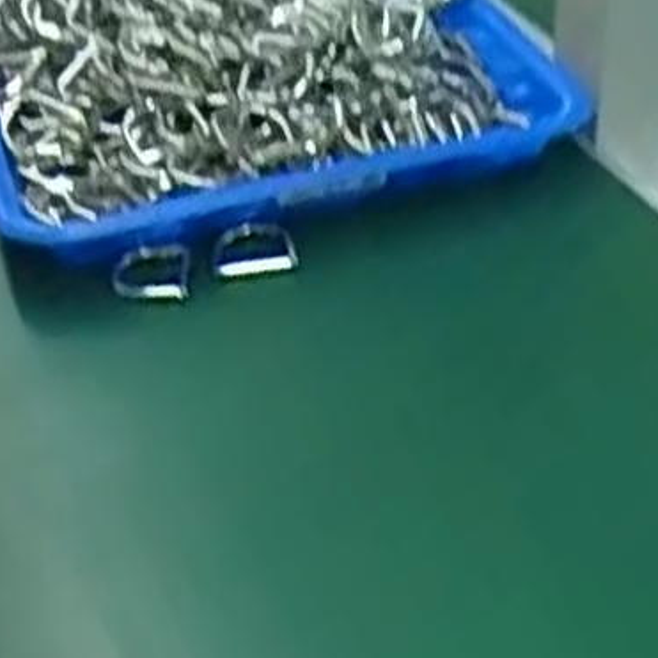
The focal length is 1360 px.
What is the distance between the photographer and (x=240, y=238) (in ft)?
1.800

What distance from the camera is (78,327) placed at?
1.780ft

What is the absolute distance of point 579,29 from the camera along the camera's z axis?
57.1cm

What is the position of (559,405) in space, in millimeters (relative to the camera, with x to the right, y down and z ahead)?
(103, 34, 603)

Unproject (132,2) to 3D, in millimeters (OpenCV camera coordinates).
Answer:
(-84, -139, 603)

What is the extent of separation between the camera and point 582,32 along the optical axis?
0.570 meters

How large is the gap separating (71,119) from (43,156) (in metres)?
0.034

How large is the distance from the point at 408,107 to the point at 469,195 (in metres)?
0.046

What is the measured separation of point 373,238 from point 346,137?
0.044 meters

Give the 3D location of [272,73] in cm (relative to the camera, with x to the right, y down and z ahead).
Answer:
(-2.3, -10.6, 58.2)

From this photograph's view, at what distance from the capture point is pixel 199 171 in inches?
21.50

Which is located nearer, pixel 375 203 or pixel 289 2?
pixel 375 203

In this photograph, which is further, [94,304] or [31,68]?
[31,68]

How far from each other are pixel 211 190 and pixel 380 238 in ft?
0.237

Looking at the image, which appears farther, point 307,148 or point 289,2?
point 289,2

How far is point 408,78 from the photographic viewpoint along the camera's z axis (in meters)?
0.581

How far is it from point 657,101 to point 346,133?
132 millimetres

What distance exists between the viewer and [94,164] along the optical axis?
56.0 cm

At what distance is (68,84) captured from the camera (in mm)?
597

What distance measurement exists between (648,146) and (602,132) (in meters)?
0.021

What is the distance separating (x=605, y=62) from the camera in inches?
22.29
